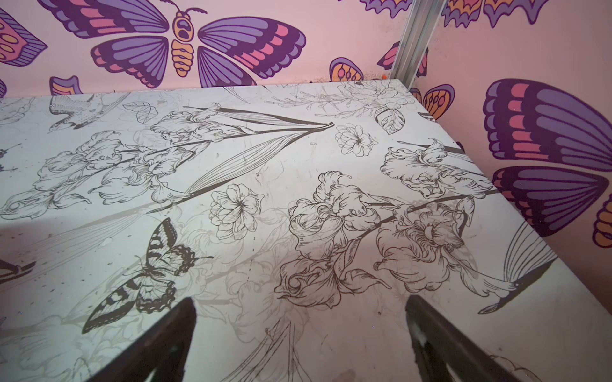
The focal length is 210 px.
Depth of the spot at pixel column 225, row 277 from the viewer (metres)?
0.178
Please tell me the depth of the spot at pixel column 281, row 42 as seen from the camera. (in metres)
0.374
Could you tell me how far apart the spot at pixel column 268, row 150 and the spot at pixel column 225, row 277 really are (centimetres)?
15.4
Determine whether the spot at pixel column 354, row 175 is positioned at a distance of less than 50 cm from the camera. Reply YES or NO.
YES.
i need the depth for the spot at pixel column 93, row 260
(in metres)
0.183
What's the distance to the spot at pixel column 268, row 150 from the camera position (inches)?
10.9
